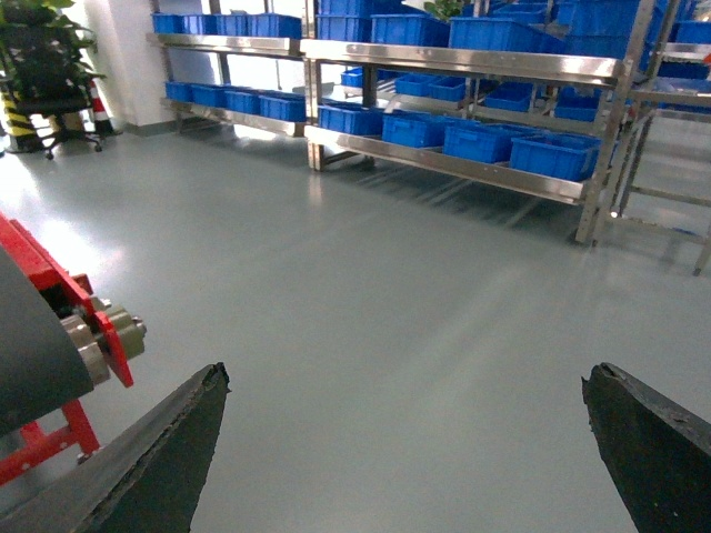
Relative to the camera, point 567,194 sits at a depth of 217 centimeters.
Weighing point 572,166 against point 660,469 for camera distance, the nearer is point 660,469.
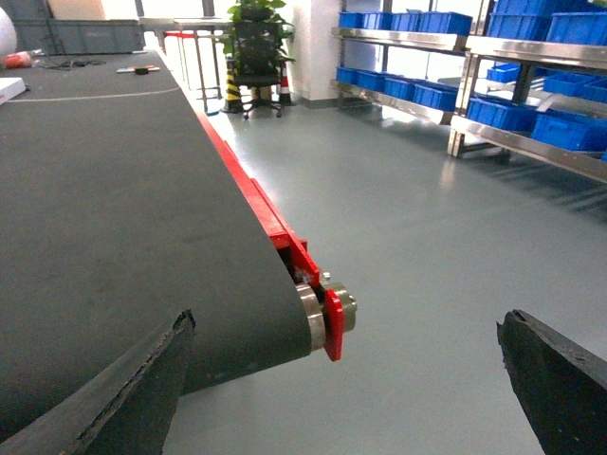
Relative to the camera, point 174,79 sits at a depth of 171 centimeters.
Weighing point 556,434 against point 152,166 for camera distance, the nearer is point 556,434.
